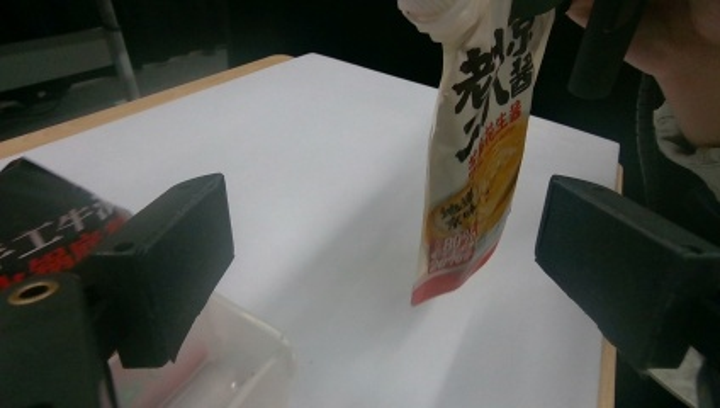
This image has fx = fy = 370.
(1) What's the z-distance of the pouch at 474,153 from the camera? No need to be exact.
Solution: It's about 15 cm away.
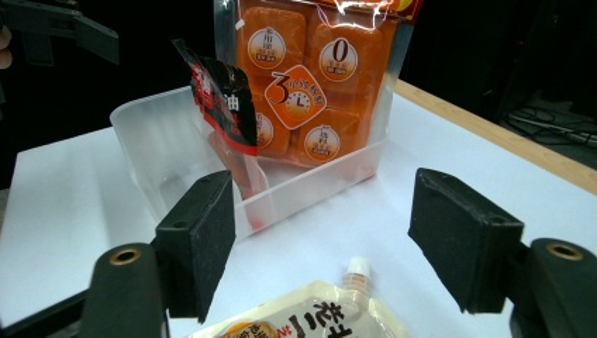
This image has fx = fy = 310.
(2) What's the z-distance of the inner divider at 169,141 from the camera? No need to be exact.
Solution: It's about 32 cm away.
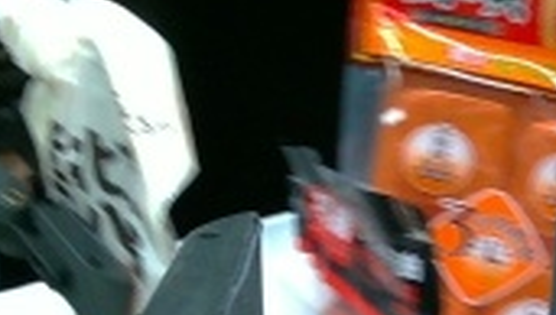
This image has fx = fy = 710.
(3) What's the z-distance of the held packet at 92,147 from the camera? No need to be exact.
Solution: It's about 19 cm away.
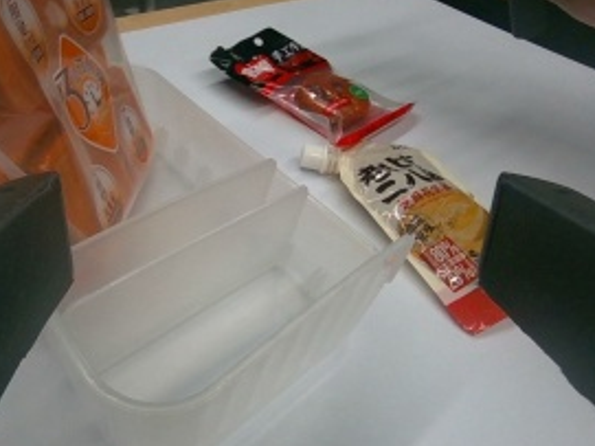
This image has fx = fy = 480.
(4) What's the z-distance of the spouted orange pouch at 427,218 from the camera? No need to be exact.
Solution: It's about 31 cm away.
